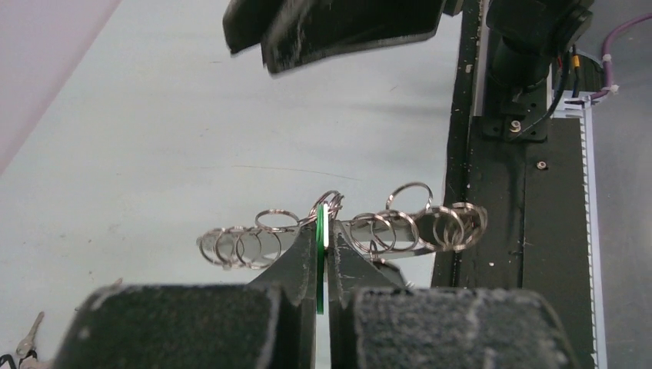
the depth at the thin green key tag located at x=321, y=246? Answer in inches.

That's 4.3 inches.

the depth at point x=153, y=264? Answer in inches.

That's 16.6 inches.

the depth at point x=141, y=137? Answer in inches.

That's 20.6 inches.

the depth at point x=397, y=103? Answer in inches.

That's 17.8 inches.

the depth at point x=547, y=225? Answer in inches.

That's 13.5 inches.

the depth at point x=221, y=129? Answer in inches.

That's 19.5 inches.

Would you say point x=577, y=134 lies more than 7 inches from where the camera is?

Yes.

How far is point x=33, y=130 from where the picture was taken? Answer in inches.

22.9 inches from the camera.

